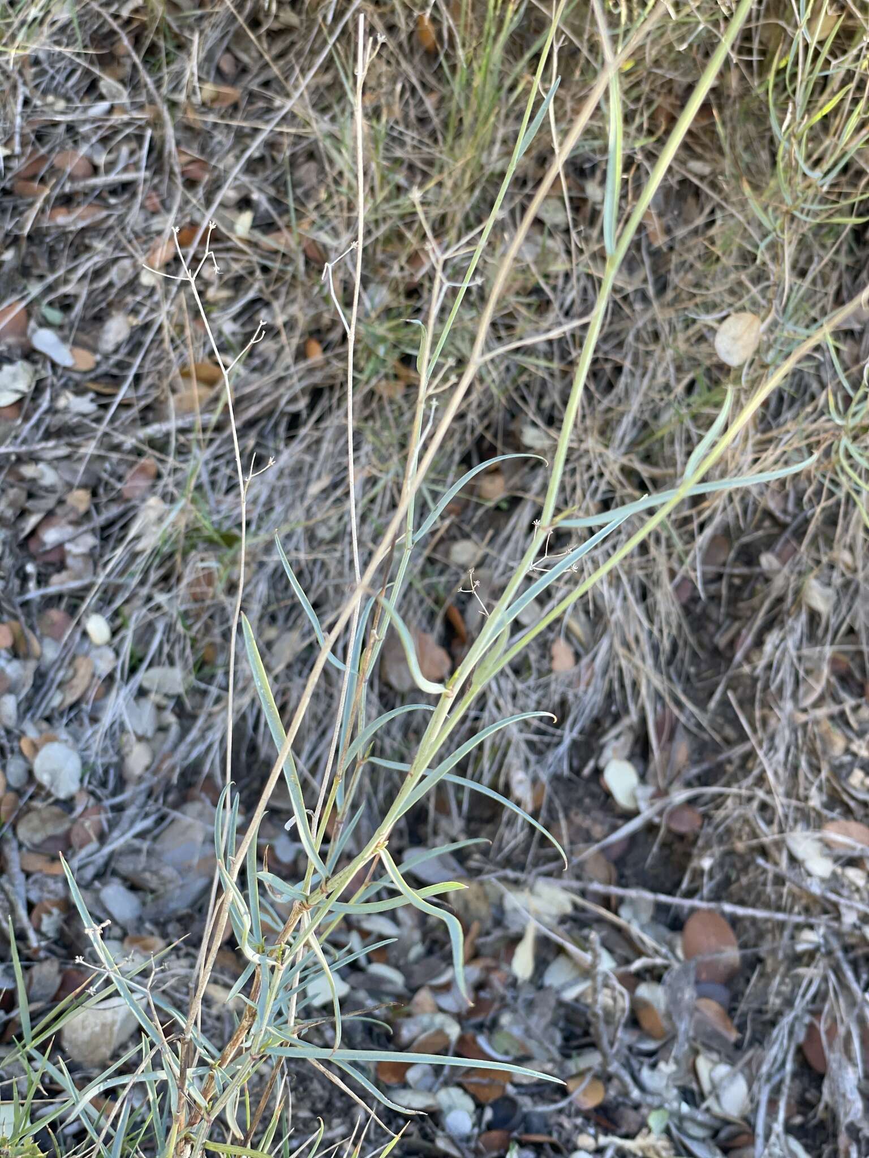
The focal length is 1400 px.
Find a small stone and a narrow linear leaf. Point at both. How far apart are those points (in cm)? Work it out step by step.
Small stone: at (98, 1032), depth ≈ 56.7 cm
Narrow linear leaf: at (278, 744), depth ≈ 40.1 cm
Offset in the image plane ≈ 16.4 cm
Depth offset = 56.7 - 40.1 = 16.6 cm
Distance = √(offset in the image plane² + depth offset²) = √(16.4² + 16.6²) = 23.3 cm
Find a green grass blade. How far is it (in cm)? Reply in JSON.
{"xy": [403, 1056], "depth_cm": 41.5}
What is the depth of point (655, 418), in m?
0.740
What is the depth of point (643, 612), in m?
0.738
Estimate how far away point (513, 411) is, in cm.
74.4
